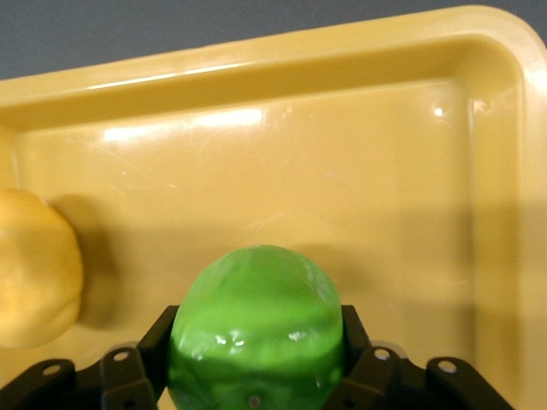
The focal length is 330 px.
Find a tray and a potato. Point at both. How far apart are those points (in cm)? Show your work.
Tray: at (377, 147), depth: about 18.4 cm
Potato: at (40, 258), depth: about 17.8 cm
Offset in the image plane: about 19.4 cm
Depth offset = 18.4 - 17.8 = 0.6 cm
Distance = sqrt(offset in the image plane^2 + depth offset^2) = sqrt(19.4^2 + 0.6^2) = 19.4 cm
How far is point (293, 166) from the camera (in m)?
0.193
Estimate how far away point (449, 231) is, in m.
0.183
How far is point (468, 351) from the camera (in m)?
0.189
